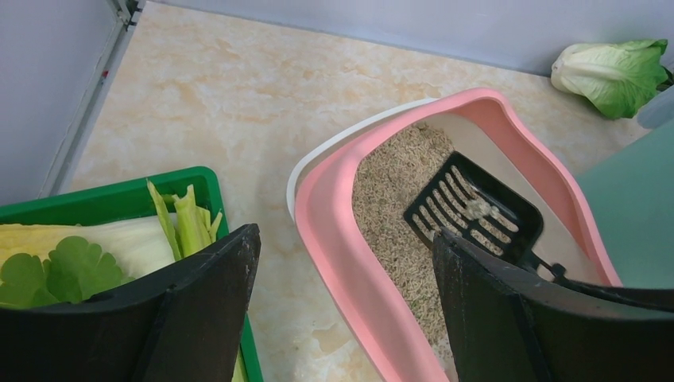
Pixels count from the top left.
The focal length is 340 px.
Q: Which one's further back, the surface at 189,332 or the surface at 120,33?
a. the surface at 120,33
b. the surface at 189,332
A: a
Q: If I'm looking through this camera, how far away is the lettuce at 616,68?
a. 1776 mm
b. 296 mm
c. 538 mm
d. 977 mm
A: c
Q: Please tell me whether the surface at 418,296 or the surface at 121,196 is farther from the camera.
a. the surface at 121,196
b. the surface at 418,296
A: b
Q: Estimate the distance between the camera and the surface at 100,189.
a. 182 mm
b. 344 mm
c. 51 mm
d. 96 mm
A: b
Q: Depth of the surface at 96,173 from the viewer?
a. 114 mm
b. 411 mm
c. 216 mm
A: b
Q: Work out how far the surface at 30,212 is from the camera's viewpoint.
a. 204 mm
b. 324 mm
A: b
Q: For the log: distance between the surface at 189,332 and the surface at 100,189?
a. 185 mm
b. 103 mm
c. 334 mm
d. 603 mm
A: c
